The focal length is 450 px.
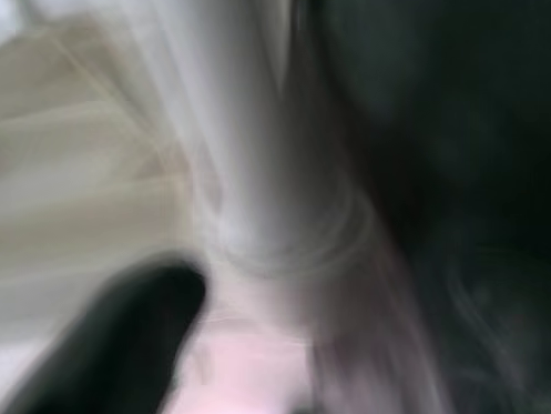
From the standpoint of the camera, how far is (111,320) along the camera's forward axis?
0.064m

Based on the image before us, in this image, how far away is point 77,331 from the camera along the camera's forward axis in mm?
66

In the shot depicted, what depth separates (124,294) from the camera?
6.9cm

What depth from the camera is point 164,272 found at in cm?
9.3

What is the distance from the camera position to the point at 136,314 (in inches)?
2.79

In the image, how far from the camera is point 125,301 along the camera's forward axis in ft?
0.221
